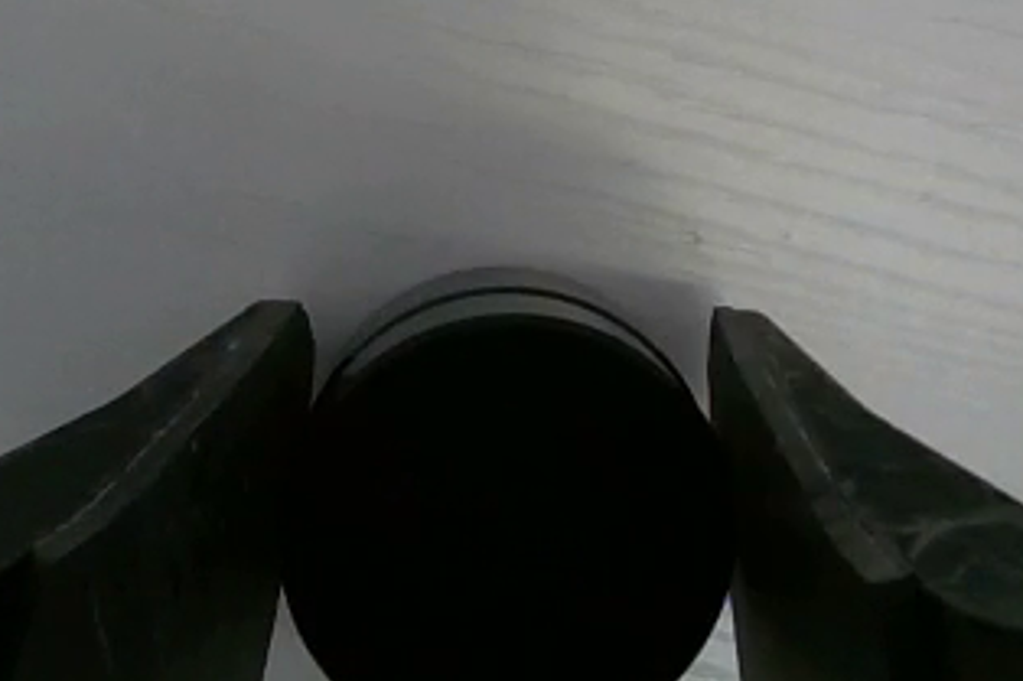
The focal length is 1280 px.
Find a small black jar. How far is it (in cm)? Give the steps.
Pixel: (506, 539)
Edge pixels: (308, 424), (710, 625)
Size in pixels = sqrt((710 - 308)^2 + (625 - 424)^2) = 449 px
Actual size: about 4.3 cm
Depth = focal length * actual size / size in pixels = 1280 * 4.3 / 449 = 12.3 cm
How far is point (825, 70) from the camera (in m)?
0.154
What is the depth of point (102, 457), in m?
0.097
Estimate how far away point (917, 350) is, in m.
0.158
